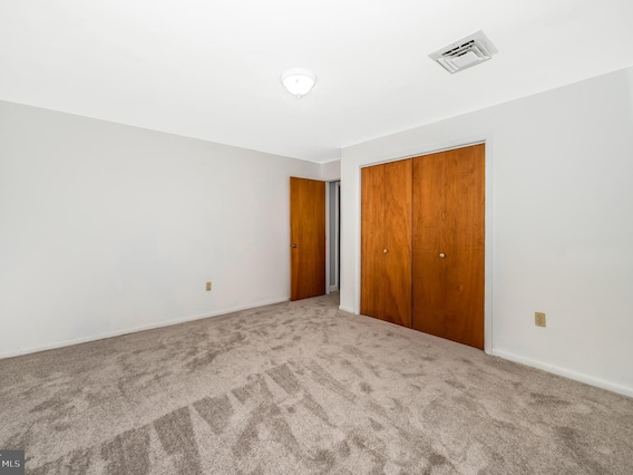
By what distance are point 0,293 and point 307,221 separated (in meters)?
3.63

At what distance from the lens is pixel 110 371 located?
2192mm

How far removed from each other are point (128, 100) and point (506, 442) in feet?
12.2

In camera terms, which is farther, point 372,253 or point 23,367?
point 372,253

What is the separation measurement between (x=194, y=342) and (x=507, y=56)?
3.51m

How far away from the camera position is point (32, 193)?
246 cm

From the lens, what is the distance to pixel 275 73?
1.99 m

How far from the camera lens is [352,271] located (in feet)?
12.7

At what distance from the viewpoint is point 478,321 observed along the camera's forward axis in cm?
278

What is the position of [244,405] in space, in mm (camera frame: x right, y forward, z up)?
(-484, 1817, -1113)

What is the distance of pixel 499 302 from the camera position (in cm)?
264

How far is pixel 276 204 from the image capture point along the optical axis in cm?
433

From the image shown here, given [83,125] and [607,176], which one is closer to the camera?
[607,176]

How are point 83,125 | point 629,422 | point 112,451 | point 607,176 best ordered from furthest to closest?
point 83,125 > point 607,176 > point 629,422 > point 112,451

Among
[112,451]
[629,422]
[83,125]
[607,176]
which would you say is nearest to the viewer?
[112,451]

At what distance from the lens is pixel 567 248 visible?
230 centimetres

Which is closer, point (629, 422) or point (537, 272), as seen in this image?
point (629, 422)

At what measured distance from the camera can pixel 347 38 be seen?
1.66m

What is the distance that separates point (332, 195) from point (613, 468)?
436cm

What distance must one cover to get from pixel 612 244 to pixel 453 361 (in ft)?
4.80

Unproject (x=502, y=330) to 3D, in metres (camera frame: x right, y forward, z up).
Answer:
(1.69, 2.62, -0.85)

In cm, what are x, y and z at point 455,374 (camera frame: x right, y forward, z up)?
(111, 228, -110)

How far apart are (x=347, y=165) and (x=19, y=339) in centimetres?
401
